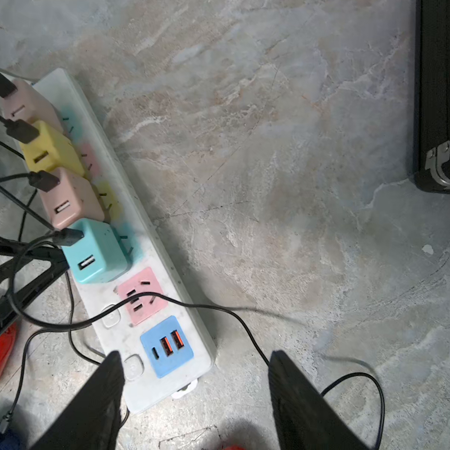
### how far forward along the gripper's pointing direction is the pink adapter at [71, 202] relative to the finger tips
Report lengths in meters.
It's 0.106m.

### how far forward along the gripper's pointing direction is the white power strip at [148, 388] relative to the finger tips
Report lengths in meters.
It's 0.060m.

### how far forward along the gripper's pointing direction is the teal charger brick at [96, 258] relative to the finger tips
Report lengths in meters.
It's 0.082m.

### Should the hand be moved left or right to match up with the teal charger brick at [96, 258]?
The teal charger brick at [96, 258]? left.

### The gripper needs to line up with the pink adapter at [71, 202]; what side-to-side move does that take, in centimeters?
Roughly 8.8cm to the left.

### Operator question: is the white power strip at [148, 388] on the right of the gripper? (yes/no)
No

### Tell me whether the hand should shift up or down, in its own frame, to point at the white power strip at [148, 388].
It's down.

